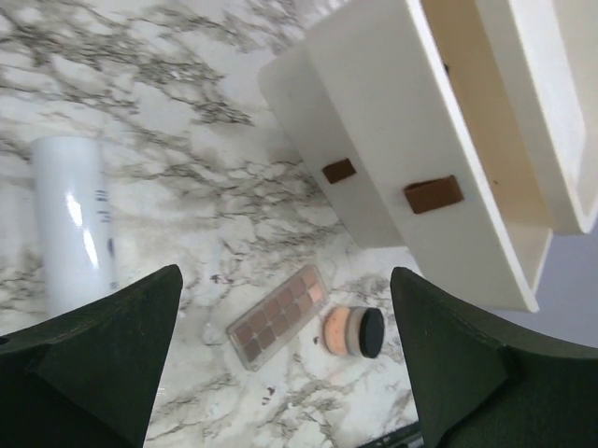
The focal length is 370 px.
(1) Along the viewing direction, how far away is the surface at (135, 141)? Report lengths in centimetres. Roughly is fine.
Solution: About 31 cm.
(2) Is the camera more than 9 cm away from the surface at (392, 75)?
Solution: Yes
(3) I want the one farther from the camera, the surface at (61, 85) or the surface at (37, 328).
Solution: The surface at (61, 85).
